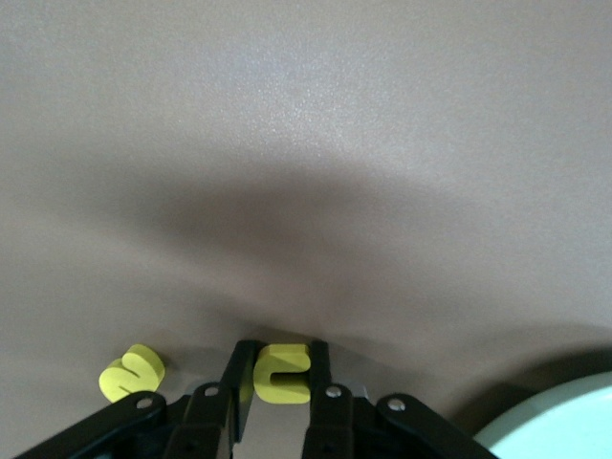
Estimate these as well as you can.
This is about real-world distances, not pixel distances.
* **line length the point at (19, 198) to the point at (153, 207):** 5cm
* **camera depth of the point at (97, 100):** 14cm
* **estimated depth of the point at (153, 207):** 14cm
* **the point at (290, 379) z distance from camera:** 15cm
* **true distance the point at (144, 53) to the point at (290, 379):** 14cm
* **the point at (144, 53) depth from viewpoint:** 13cm
